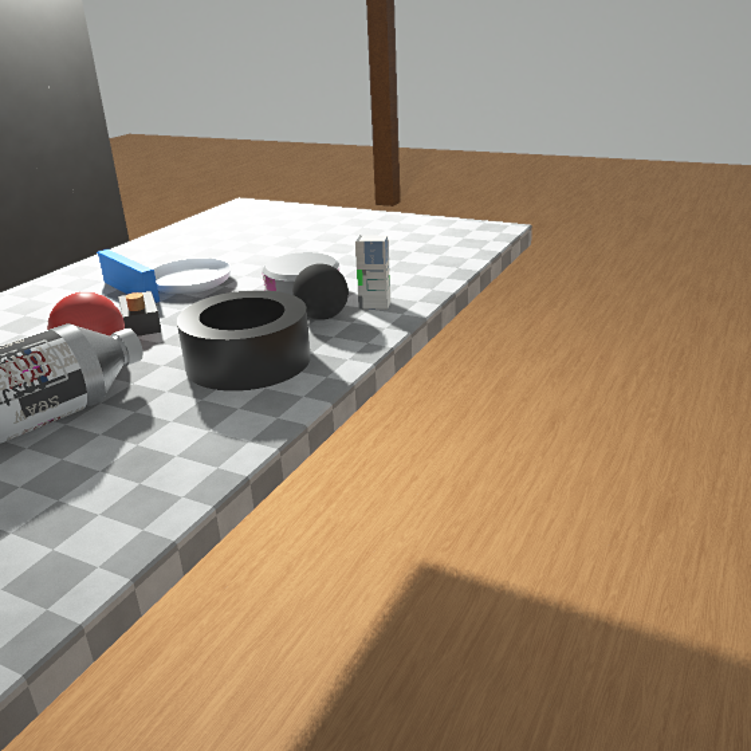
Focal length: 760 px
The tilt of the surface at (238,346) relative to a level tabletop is 88°.
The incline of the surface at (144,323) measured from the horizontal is 90°.
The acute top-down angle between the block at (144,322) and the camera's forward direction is 20°.
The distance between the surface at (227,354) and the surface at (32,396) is 6 in.
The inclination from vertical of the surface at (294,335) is 0°.
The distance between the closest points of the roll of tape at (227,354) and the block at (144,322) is 3 in.
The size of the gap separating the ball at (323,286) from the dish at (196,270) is 5 in.
